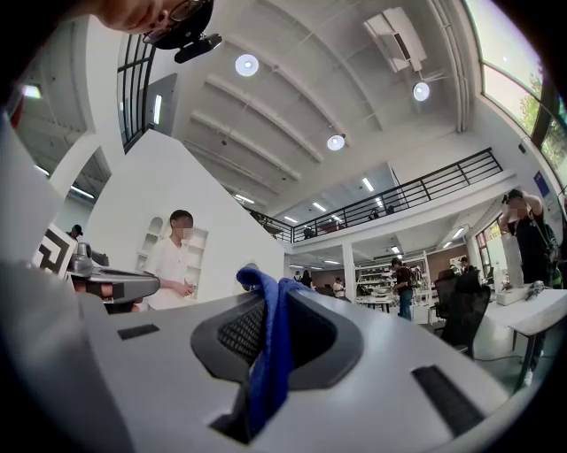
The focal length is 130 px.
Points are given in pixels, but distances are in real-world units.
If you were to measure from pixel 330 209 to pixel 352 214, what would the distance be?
3.305 meters

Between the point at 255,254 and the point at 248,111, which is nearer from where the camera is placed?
the point at 255,254

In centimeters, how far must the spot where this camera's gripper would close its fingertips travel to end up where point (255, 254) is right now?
292.9

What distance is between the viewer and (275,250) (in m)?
3.361

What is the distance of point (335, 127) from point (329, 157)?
5.344ft

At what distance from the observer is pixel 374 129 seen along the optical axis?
395.7 centimetres

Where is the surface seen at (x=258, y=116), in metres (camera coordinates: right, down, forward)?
(-0.979, -3.996, 4.108)

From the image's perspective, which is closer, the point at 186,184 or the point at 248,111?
the point at 186,184

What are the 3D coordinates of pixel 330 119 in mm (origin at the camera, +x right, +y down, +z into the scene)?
(1578, -3668, 3814)

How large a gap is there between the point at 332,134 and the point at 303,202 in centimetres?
343.2

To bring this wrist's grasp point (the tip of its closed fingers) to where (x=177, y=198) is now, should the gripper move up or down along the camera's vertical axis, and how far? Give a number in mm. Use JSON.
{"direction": "up", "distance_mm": 500}

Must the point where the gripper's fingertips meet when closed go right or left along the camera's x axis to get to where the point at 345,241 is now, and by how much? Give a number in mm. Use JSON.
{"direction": "right", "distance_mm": 1999}

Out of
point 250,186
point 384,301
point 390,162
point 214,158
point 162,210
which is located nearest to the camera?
point 162,210

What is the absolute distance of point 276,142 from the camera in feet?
16.926

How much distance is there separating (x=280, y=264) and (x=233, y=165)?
5.292m

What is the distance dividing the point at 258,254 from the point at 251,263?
27.8 centimetres

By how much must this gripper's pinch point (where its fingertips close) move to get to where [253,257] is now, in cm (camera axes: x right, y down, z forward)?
(-66.9, 69.2, 272.4)

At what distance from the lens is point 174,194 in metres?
1.925

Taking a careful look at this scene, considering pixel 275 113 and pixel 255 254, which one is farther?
pixel 275 113

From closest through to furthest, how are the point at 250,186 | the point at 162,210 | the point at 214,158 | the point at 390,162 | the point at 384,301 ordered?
the point at 162,210 → the point at 384,301 → the point at 390,162 → the point at 214,158 → the point at 250,186

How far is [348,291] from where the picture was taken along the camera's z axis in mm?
3417

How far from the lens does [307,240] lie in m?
5.271

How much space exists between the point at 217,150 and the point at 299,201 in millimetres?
4672

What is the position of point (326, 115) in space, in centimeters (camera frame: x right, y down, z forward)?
(142.8, -372.3, 371.6)

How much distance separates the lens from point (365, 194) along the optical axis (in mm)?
6227

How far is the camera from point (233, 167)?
605.0cm

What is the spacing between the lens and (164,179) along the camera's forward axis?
5.989 ft
